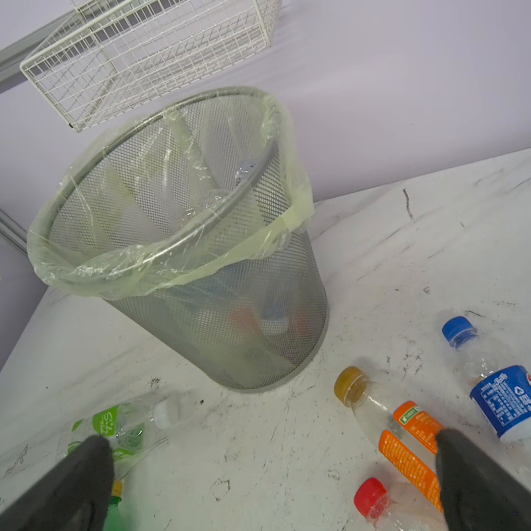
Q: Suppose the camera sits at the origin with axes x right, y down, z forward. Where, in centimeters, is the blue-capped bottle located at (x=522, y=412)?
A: 21.7, 12.7, 29.2
